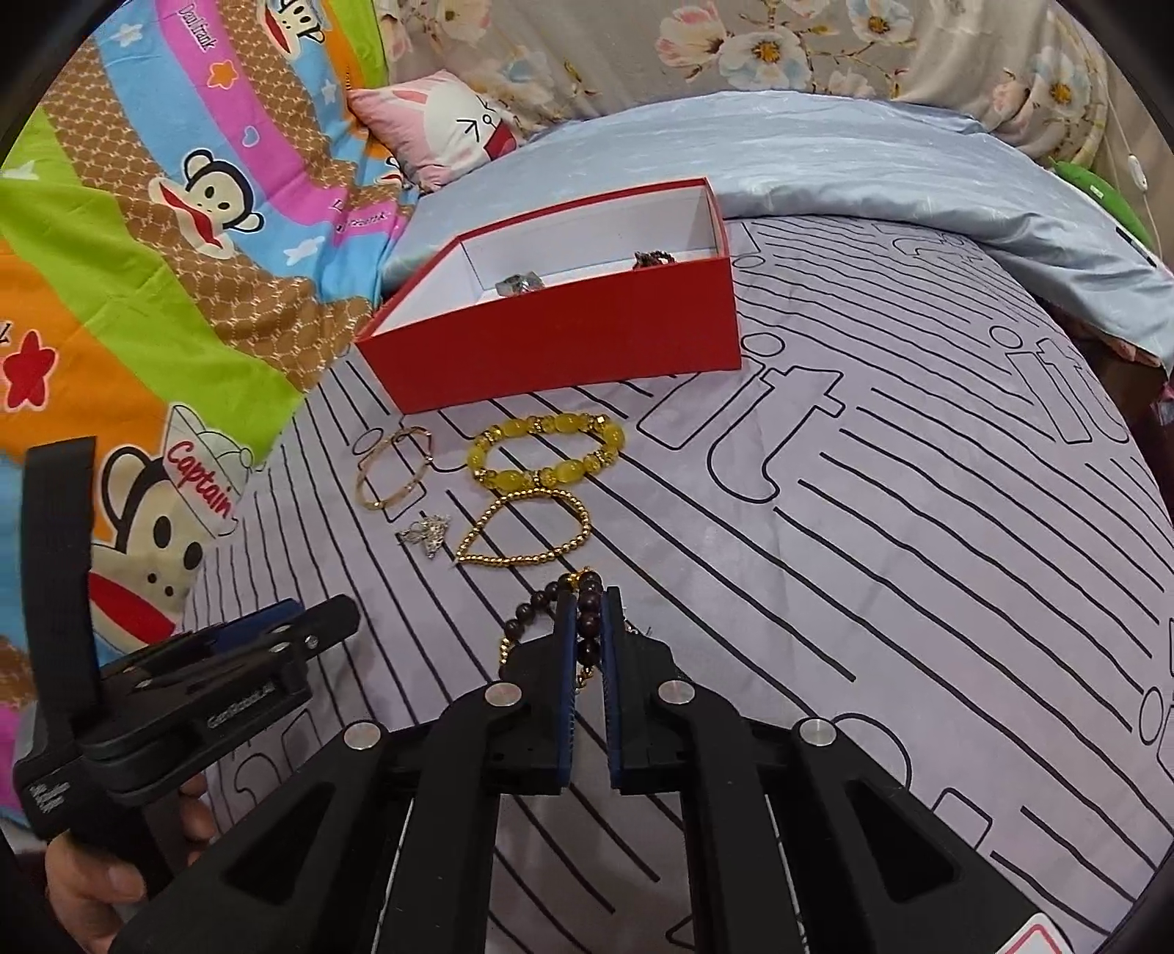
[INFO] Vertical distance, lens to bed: 16 cm
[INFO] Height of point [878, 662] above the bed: 0 cm
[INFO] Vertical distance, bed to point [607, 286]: 6 cm
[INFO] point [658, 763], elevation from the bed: 8 cm
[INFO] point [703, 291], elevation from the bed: 5 cm
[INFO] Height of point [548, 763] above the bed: 9 cm
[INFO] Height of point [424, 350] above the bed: 5 cm
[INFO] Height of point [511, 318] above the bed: 5 cm
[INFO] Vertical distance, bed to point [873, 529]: 0 cm
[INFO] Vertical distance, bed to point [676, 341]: 2 cm
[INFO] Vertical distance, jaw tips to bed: 4 cm
